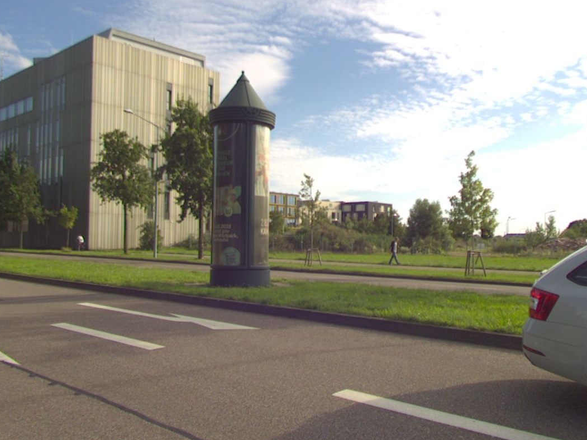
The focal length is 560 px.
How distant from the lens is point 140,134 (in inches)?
2649

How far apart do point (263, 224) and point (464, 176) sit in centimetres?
1277

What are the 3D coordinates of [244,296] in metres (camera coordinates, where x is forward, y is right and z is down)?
(11.36, -1.00, 1.50)

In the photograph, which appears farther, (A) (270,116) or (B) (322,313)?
(A) (270,116)

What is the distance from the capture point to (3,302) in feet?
40.9

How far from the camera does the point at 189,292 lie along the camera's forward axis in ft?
39.5

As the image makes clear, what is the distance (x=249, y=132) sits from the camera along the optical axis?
13.7 meters

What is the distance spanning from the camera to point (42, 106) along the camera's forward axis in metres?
72.5

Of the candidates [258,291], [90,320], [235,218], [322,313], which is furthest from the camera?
[235,218]

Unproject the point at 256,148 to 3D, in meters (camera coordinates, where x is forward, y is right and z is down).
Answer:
(13.86, -0.92, -1.71)

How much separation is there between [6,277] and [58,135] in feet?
179

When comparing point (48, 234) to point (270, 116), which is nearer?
point (270, 116)

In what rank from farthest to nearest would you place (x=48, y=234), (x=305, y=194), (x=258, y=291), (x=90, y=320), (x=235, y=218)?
(x=48, y=234) → (x=305, y=194) → (x=235, y=218) → (x=258, y=291) → (x=90, y=320)

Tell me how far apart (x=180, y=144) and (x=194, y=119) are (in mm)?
2394

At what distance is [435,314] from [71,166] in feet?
211

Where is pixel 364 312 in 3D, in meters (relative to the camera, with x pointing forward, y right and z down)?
(8.87, 1.14, 1.44)

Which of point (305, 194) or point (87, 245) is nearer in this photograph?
point (305, 194)

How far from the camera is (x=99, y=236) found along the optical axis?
63226 millimetres

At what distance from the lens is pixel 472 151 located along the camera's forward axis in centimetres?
2388

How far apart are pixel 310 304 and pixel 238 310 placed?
1.66m

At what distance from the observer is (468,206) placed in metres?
23.1

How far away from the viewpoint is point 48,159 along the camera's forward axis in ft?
231

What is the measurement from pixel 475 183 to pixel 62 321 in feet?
60.7
